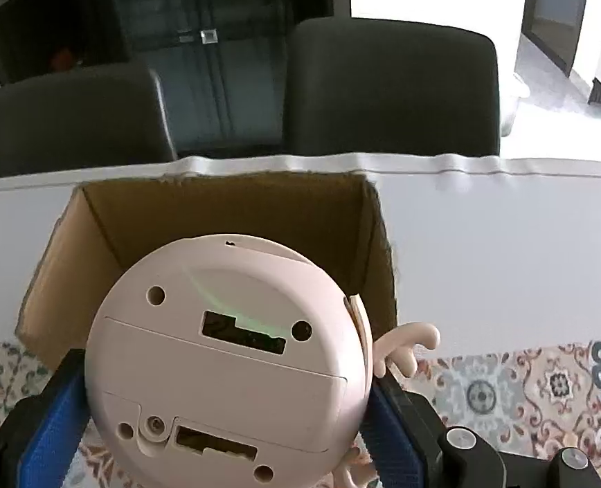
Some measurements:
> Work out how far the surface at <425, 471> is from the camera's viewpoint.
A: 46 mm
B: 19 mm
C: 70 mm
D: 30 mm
C
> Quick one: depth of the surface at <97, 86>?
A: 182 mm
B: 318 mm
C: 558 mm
C
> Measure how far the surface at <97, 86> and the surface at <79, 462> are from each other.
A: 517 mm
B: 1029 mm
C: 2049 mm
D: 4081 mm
A
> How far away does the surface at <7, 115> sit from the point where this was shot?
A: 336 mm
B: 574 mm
B
